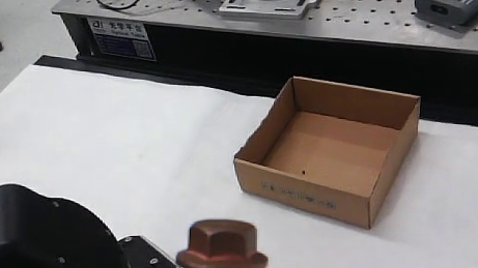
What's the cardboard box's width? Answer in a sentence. It measures about 154mm.
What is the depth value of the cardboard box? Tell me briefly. 577mm from the camera.
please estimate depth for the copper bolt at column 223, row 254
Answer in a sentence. The copper bolt at column 223, row 254 sits about 105mm away.
